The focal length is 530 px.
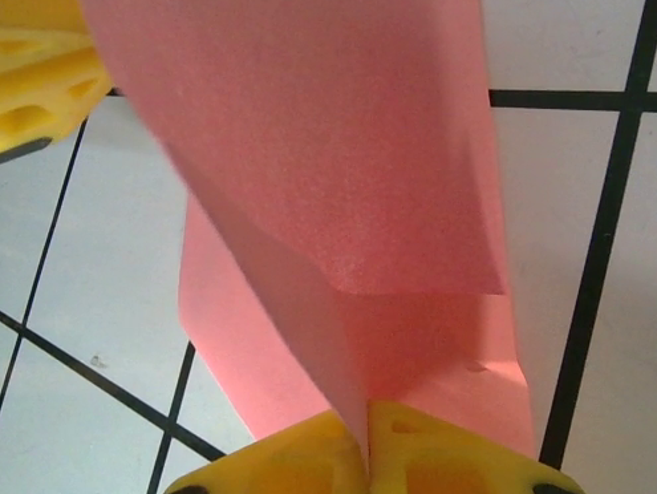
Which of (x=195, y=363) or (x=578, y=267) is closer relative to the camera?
(x=578, y=267)

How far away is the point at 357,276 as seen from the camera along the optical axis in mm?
124

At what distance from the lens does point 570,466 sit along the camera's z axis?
0.296ft

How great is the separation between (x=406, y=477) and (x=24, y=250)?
21.2 cm

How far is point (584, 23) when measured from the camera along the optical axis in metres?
0.10

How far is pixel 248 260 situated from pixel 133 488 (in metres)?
0.08

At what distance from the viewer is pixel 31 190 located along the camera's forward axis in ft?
0.77

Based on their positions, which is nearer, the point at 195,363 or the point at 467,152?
the point at 467,152

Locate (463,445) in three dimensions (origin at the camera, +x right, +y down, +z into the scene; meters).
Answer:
(0.019, 0.028, 0.073)

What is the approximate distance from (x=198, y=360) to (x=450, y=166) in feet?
0.29

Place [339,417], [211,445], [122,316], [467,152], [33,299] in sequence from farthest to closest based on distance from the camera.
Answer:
[33,299]
[122,316]
[211,445]
[467,152]
[339,417]

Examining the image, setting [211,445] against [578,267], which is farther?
[211,445]

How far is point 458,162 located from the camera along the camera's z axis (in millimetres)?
112

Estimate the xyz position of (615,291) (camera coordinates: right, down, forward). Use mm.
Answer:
(51, 8, 91)

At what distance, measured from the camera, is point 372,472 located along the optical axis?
0.219ft

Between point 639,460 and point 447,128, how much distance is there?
73 millimetres

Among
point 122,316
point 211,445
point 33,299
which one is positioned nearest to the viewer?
point 211,445

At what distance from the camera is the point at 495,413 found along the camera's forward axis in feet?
0.33

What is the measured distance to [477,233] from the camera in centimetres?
10.8

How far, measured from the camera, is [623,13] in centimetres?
9.9

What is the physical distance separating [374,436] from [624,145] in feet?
0.23

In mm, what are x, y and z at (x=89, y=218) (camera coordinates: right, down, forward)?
(-89, -11, 200)

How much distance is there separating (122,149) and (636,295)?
0.570 feet
